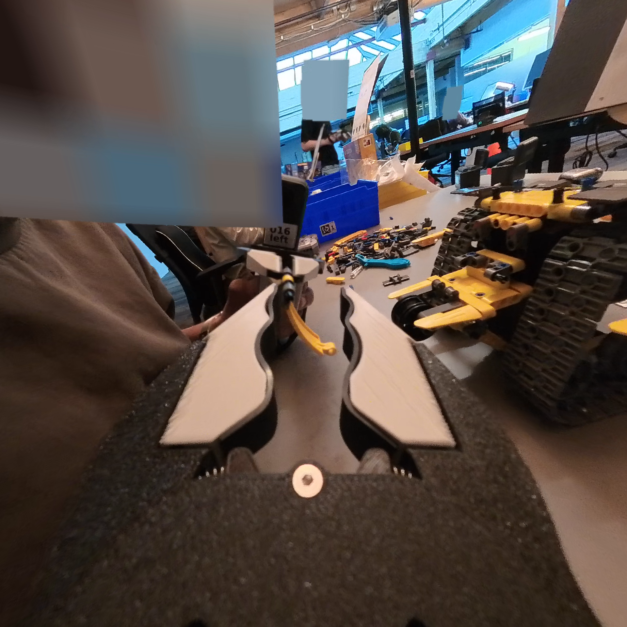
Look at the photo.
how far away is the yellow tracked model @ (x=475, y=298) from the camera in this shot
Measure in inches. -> 7.0 in.
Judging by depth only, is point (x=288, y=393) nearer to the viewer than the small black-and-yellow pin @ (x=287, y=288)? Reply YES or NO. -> NO.
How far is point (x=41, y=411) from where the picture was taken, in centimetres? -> 15.7 cm.
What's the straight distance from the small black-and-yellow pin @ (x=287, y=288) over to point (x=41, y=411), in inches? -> 6.5 in.
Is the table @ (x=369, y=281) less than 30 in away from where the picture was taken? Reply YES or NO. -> YES.
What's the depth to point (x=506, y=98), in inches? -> 164.9 in.
